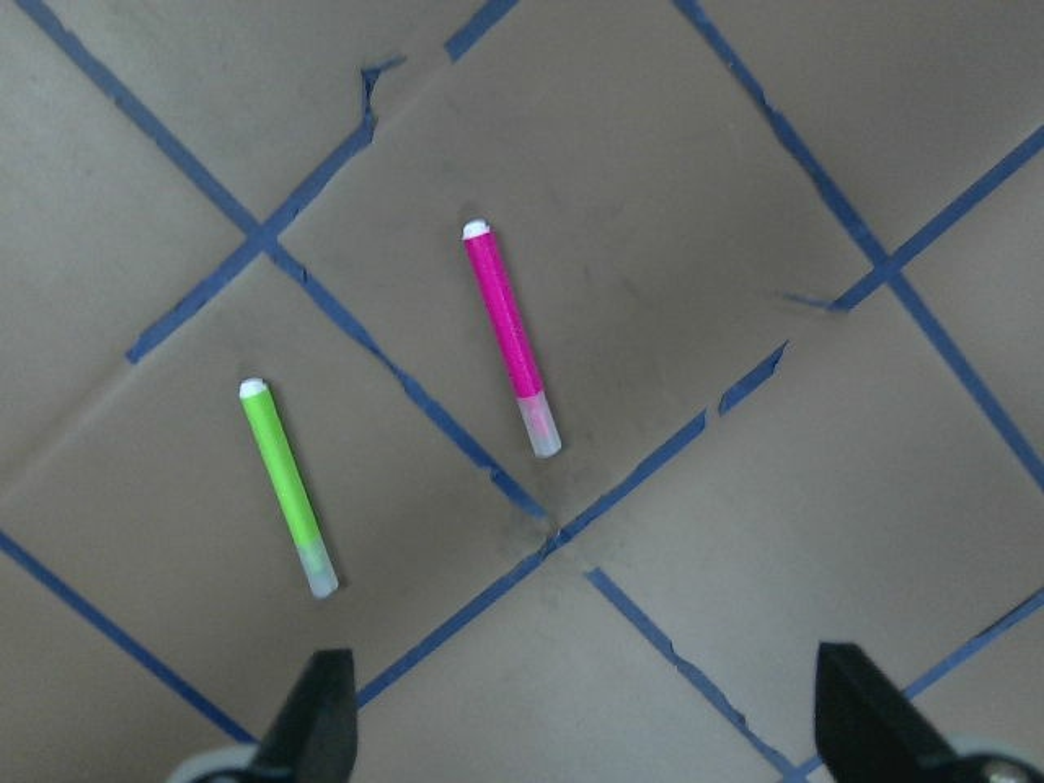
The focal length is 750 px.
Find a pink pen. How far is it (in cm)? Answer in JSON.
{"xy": [480, 243], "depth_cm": 38.9}
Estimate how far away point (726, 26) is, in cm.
37.6
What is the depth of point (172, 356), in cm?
40.9
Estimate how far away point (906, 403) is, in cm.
43.1
